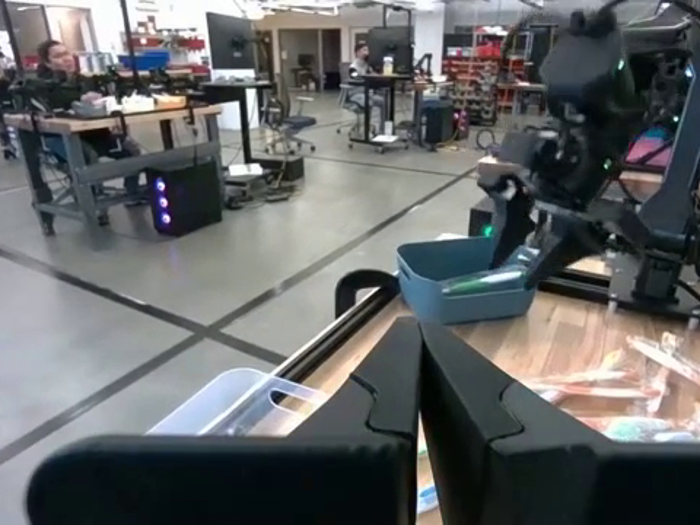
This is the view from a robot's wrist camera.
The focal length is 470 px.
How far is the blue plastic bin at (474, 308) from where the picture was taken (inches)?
about 26.0 inches
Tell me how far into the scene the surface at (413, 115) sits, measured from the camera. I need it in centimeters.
about 588.6 centimeters
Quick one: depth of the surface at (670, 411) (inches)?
about 19.4 inches
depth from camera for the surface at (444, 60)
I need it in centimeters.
about 549.9 centimeters
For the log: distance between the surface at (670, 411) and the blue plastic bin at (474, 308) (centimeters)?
about 26.1 centimeters
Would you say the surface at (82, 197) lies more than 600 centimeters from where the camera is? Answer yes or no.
no
